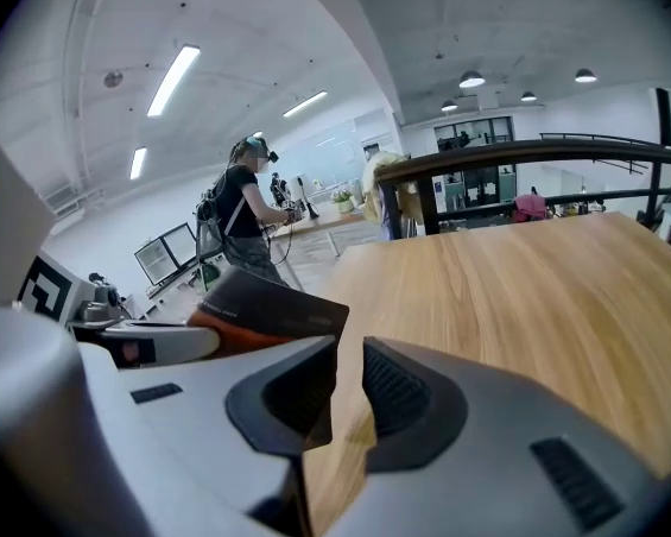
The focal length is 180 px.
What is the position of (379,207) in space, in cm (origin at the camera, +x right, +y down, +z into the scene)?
(19.2, -26.8, 73.8)

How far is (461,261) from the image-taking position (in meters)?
0.402

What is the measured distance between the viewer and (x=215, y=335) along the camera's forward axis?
14.4cm

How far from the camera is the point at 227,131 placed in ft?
13.035

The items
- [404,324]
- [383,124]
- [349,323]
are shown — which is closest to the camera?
[404,324]

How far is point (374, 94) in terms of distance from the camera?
309.7 cm

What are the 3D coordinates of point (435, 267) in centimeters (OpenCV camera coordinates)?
(26.0, 0.2, 42.6)

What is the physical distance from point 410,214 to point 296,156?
17.101 ft

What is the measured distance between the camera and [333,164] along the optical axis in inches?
177.67

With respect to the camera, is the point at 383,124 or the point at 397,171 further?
the point at 383,124

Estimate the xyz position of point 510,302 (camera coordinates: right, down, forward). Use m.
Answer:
(0.331, 0.074, 0.253)

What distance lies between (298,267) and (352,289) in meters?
2.281

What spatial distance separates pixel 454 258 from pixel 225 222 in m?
1.156

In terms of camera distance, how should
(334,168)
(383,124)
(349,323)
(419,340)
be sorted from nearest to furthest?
(419,340) → (349,323) → (383,124) → (334,168)

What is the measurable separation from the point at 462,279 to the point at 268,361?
423 mm

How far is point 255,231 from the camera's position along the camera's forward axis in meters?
1.052

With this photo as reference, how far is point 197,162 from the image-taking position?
400.7cm

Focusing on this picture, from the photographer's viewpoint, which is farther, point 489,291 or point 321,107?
point 321,107

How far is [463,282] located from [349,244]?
2413mm

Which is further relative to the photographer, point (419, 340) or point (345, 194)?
point (345, 194)

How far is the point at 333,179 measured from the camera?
4726 millimetres

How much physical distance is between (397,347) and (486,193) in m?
7.484

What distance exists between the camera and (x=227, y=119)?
134.89 inches
